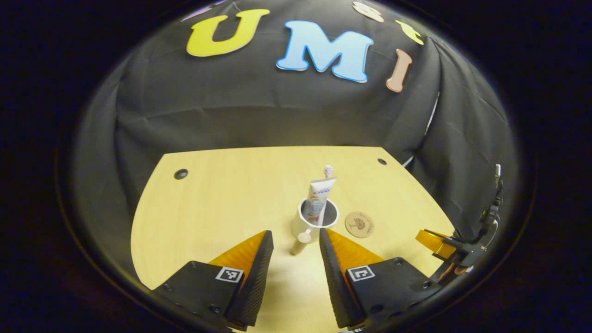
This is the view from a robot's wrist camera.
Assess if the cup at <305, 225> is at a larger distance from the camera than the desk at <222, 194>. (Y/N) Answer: N.
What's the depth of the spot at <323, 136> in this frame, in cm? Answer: 70.5 cm.
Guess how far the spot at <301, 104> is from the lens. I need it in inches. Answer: 23.1 in or so.
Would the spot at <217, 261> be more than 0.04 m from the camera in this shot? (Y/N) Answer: Y.
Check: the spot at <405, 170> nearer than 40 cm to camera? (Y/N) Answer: N.
